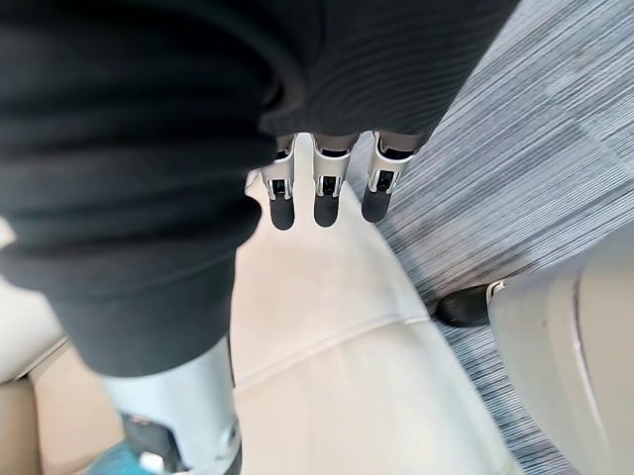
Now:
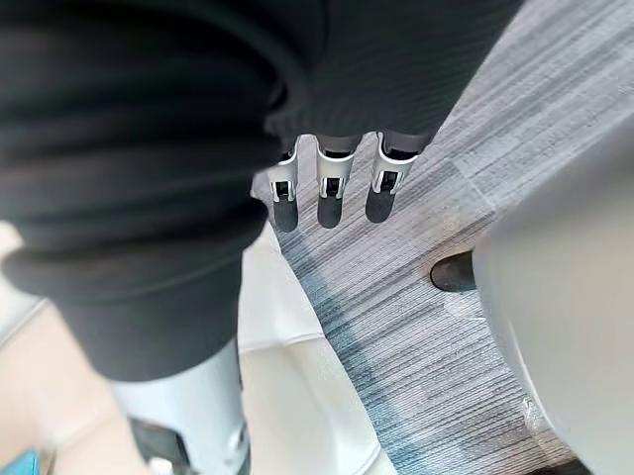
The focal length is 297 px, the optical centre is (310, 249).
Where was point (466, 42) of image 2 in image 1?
on the gripper
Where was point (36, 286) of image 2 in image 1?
on the gripper
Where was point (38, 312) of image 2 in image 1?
hidden
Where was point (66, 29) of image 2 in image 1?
on the gripper
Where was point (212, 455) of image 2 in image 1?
on the gripper
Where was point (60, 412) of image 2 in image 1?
hidden
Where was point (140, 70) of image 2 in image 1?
on the gripper
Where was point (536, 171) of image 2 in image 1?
out of view
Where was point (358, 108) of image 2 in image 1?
on the gripper
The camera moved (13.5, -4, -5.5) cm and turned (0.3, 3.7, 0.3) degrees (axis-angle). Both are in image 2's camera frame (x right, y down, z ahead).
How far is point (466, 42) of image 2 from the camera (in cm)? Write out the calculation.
In image 1: it moves with the camera, so can't triangulate
Estimated depth ≈ 6.2 cm
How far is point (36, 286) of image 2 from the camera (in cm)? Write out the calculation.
In image 1: it moves with the camera, so can't triangulate
Estimated depth ≈ 4.7 cm
